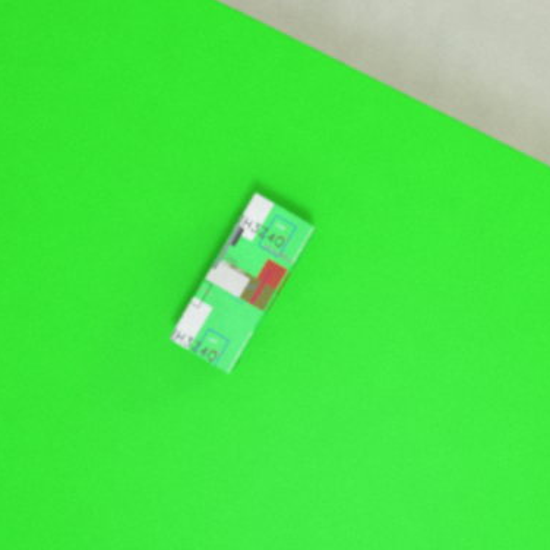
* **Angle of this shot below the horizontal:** 86 deg
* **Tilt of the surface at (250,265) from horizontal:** 0 deg
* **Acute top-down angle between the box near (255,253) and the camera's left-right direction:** 59 deg
